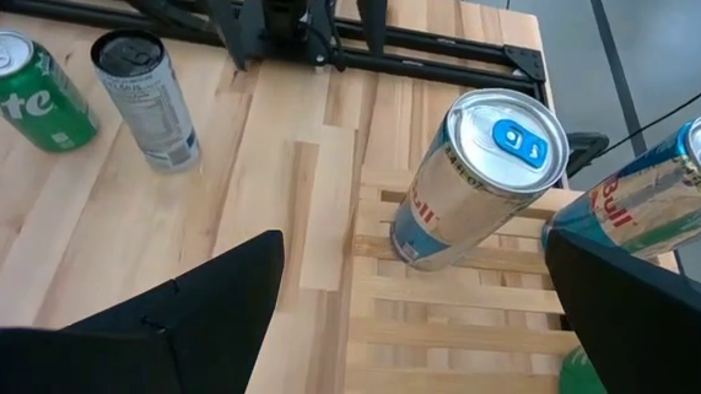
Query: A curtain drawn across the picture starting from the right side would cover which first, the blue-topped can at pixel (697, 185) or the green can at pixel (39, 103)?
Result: The blue-topped can
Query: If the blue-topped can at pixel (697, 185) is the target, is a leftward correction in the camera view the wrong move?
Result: Yes
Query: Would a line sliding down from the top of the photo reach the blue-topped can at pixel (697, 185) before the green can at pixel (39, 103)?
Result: No
